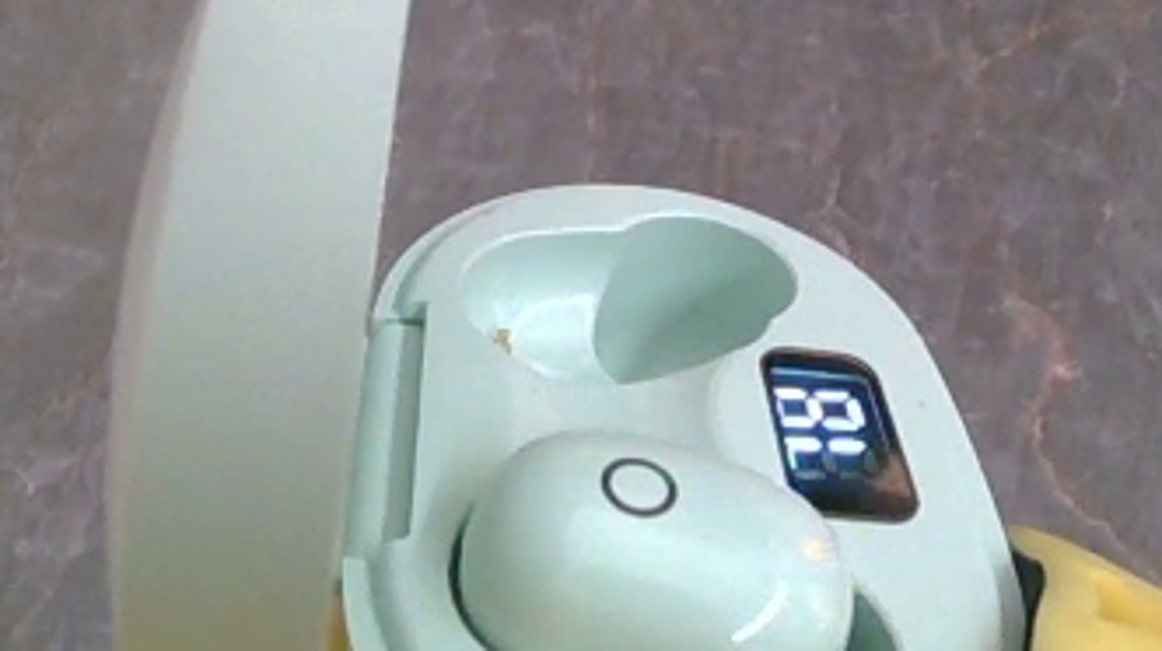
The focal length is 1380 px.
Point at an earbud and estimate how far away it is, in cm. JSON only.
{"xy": [645, 572], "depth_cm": 6.8}
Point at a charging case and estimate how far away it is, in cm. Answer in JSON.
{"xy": [309, 432], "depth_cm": 6.0}
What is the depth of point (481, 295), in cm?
9.8
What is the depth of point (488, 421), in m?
0.083
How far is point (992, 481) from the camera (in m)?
0.413
